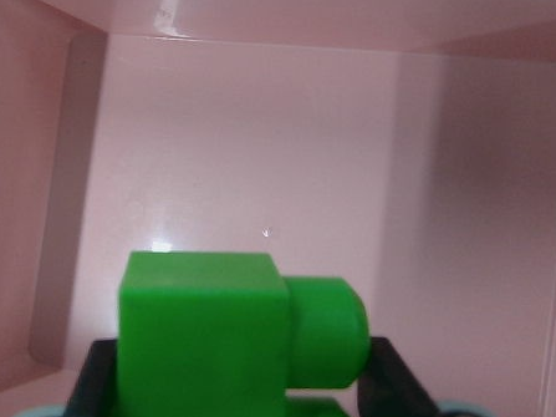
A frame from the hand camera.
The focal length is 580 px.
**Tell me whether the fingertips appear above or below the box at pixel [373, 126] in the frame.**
below

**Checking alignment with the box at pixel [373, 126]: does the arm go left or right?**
right

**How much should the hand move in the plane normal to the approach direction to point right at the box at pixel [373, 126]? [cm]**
right by 9.0, up by 5.6

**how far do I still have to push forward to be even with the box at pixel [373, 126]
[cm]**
17.9

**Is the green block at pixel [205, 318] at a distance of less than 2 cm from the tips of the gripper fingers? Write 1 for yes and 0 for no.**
0

